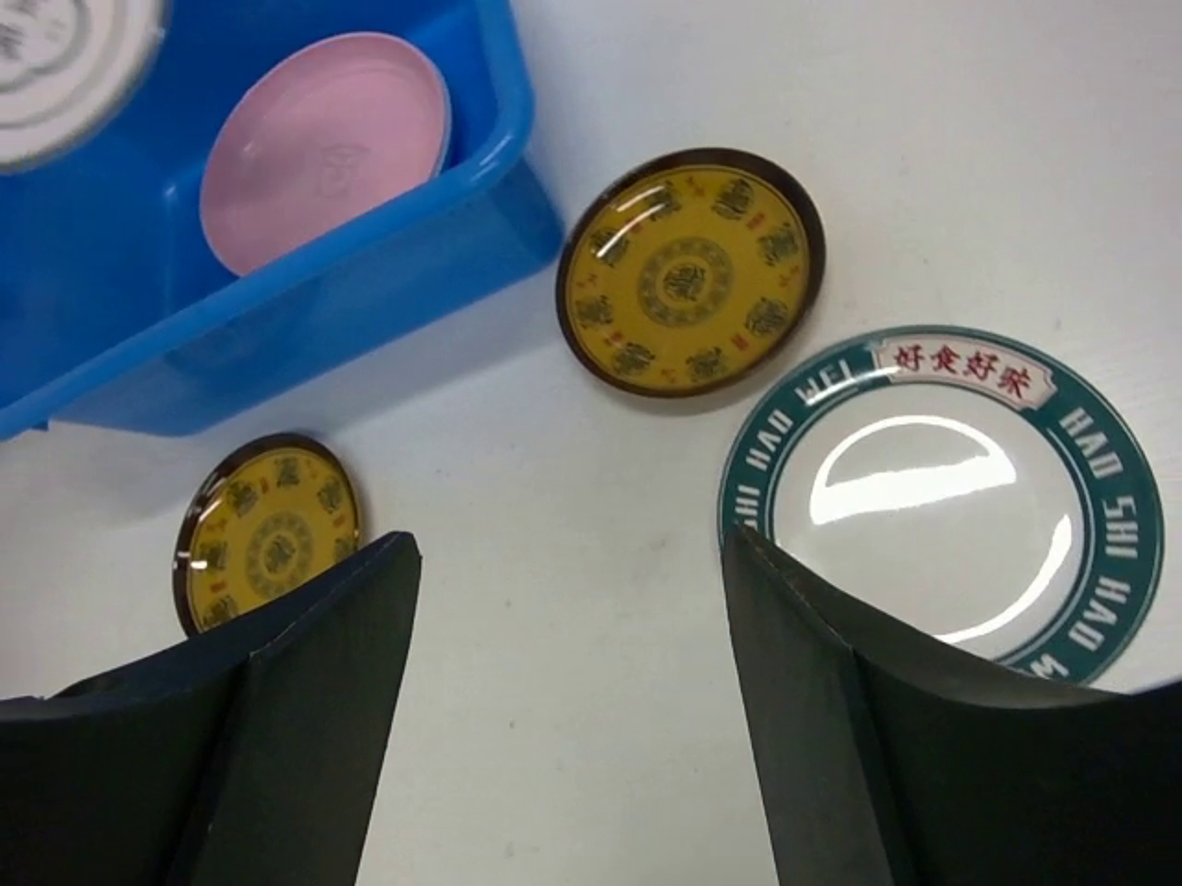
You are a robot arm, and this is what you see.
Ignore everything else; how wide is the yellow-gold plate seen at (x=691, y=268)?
around 150 mm

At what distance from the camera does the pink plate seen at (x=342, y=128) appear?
around 522 mm

